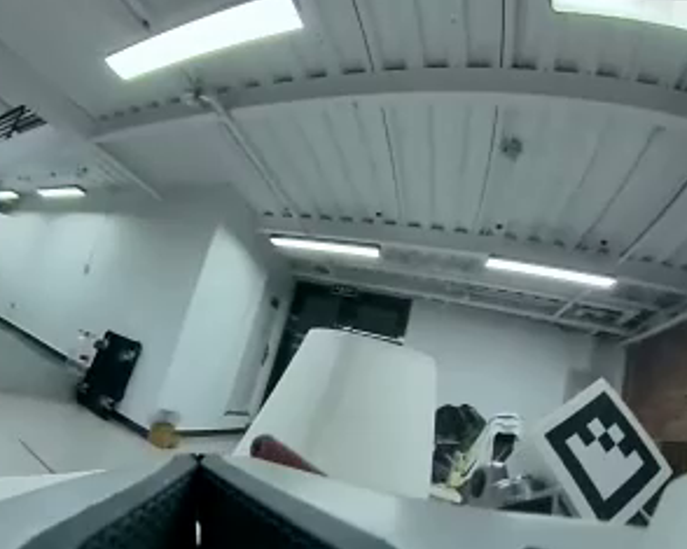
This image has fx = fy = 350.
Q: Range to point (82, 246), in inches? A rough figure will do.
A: About 145 inches from the camera.
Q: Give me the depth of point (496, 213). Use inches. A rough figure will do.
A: Point (496, 213) sits about 130 inches away.
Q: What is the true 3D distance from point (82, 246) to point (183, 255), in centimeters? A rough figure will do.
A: It comes to 170 centimeters.
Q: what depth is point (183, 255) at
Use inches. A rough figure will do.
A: Looks like 134 inches.
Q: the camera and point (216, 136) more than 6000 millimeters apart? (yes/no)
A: no
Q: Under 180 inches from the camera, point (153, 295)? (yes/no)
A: yes
